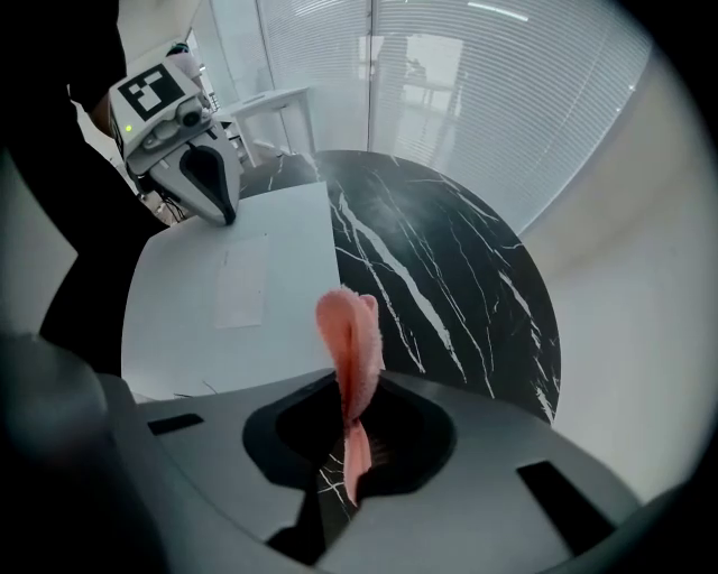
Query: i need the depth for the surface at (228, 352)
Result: It's roughly 12 cm from the lens.
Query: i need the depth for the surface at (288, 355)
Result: It's roughly 12 cm from the lens.
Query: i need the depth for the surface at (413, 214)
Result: It's roughly 25 cm from the lens.
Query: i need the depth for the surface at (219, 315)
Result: It's roughly 13 cm from the lens.
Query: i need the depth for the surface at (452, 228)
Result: It's roughly 24 cm from the lens.
